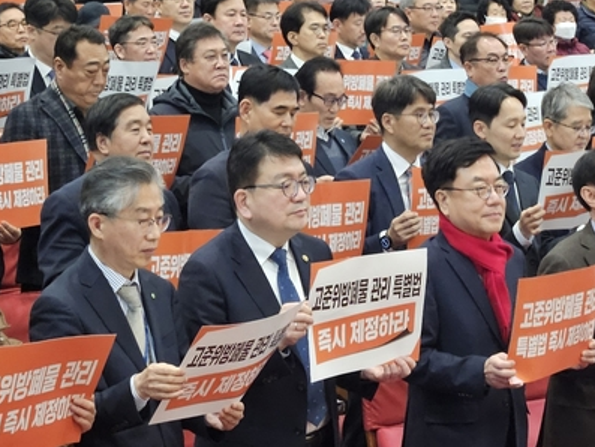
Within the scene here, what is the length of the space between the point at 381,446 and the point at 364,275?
138cm

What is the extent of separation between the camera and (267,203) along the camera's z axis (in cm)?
405

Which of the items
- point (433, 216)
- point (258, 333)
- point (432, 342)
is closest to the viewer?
point (258, 333)

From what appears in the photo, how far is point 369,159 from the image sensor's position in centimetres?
573

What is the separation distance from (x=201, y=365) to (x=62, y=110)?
2.63m

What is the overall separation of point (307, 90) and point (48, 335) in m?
2.85

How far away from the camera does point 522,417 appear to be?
14.5 feet

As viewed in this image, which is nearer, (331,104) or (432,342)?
(432,342)

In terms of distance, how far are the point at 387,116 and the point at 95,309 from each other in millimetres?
2388

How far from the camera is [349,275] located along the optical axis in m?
3.88

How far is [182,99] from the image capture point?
6.26 meters

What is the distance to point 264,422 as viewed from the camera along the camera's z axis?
13.1 ft

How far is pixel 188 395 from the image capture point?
11.7 feet

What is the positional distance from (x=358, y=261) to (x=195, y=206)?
4.22ft

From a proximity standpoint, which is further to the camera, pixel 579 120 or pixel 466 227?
pixel 579 120

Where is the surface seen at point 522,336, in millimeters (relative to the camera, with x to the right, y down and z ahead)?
(656, 330, 4090)

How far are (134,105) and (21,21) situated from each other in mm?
3325

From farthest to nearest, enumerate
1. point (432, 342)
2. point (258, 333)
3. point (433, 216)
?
point (433, 216) > point (432, 342) > point (258, 333)

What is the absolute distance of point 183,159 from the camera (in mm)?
6133

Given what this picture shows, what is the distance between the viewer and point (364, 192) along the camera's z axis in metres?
5.26

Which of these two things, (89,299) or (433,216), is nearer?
(89,299)

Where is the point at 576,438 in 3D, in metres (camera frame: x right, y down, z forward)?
(0.90, 0.70, 4.52)

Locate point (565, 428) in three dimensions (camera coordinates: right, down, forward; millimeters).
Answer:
(875, 667, 4562)
